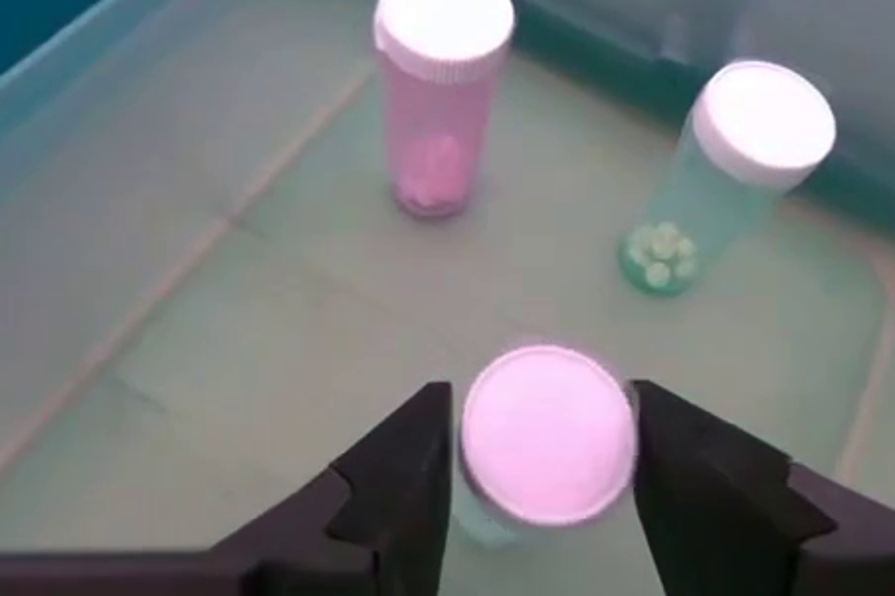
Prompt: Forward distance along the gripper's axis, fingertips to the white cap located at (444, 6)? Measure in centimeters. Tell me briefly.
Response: Something like 4.3 cm.

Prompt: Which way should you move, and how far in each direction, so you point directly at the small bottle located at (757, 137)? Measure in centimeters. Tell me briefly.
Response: Adjust 4.0 cm right and 4.3 cm up.

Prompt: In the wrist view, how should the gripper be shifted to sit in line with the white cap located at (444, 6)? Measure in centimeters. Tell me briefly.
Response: Translate 1.9 cm left and 6.6 cm up.

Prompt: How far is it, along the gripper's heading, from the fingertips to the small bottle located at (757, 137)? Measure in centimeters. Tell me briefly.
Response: Something like 3.1 cm.

